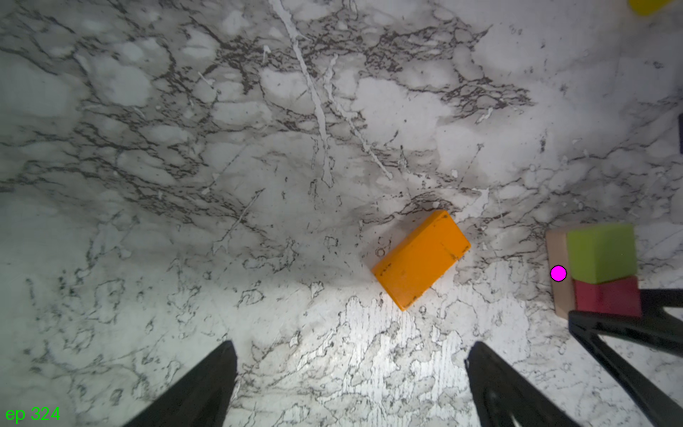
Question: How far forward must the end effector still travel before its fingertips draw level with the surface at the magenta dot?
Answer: 2.8 inches

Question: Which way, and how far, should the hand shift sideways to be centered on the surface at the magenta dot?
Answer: right 5.7 inches

